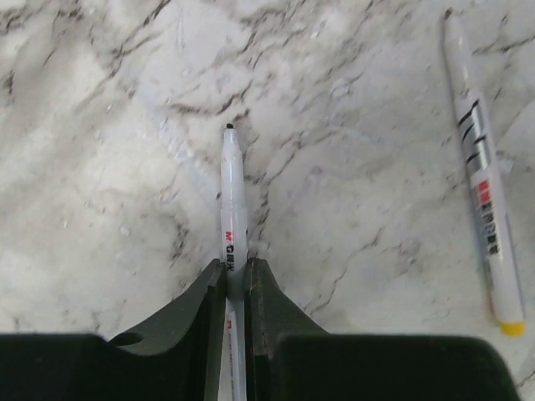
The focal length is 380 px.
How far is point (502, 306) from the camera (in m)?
0.153
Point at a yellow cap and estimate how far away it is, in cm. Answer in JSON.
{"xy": [514, 329], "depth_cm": 15.4}
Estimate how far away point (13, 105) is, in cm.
13.8
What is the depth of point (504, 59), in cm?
14.2
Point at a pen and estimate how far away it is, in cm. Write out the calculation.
Position in the image: (470, 111)
Edge pixels: (452, 12), (514, 335)
Span in the image = sqrt((514 - 452)^2 + (335 - 12)^2) = 329 px
Actual span: about 12.9 cm
Depth = focal length * actual span / span in the image = 380 * 12.9 / 329 = 14.9 cm
